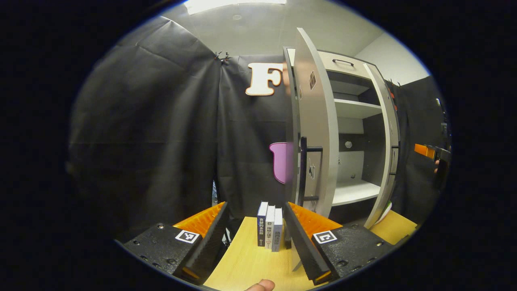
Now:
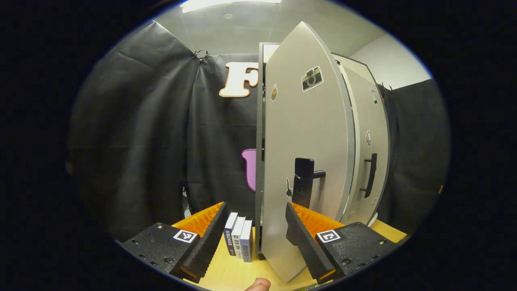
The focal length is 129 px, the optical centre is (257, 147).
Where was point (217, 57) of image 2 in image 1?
[238, 58]
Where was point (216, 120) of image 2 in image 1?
[244, 117]
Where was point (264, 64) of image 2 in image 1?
[292, 66]
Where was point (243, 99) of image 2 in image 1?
[268, 97]
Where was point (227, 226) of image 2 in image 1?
[260, 214]
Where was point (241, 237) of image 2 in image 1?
[275, 223]
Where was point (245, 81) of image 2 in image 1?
[269, 80]
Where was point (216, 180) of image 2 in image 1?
[245, 173]
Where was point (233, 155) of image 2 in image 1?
[261, 149]
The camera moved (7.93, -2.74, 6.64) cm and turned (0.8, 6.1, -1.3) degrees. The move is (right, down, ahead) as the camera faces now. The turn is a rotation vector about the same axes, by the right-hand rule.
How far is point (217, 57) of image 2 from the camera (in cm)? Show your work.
Same point in image 1: (238, 58)
Lens distortion: too large to triangulate
Estimated depth: about 70.6 cm
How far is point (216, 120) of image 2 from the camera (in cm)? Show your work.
Same point in image 1: (244, 117)
Lens distortion: too large to triangulate
Estimated depth: about 72.3 cm
